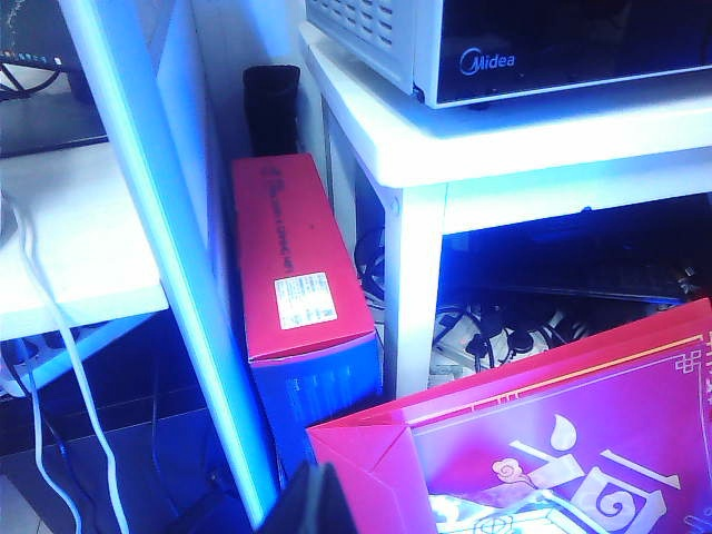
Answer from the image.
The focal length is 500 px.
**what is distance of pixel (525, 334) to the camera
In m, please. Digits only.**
0.759

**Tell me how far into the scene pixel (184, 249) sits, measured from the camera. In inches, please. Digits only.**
12.2

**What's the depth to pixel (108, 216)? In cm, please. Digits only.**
39.6

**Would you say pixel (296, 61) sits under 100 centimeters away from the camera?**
Yes.

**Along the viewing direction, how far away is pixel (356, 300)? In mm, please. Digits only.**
461

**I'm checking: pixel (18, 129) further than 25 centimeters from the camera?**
Yes.

